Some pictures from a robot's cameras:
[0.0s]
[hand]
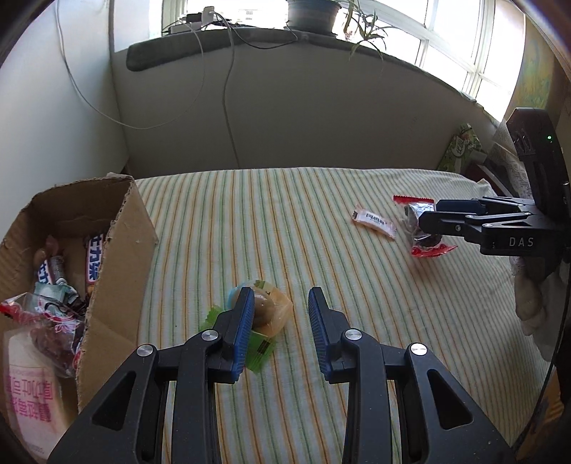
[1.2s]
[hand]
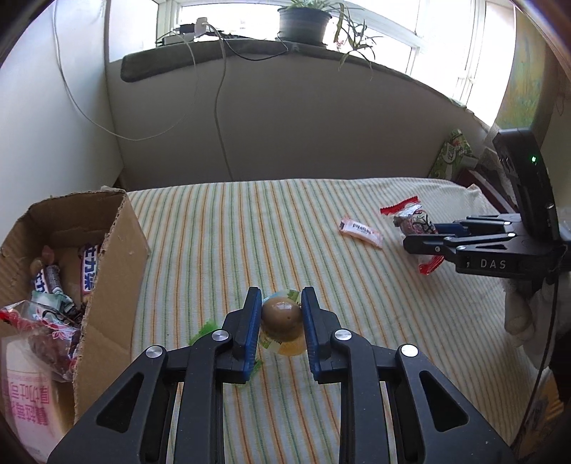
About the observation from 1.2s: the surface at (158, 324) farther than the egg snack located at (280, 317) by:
2.7cm
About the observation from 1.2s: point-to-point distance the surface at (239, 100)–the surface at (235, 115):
4.2cm
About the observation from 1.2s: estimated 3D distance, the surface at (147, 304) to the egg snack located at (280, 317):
10.7cm
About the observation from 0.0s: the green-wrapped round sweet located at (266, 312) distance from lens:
13.0cm
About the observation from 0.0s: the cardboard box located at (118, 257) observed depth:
9.8cm
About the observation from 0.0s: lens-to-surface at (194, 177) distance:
22.5cm
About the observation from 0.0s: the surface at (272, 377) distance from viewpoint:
11.4cm
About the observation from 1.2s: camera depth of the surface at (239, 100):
44.6cm
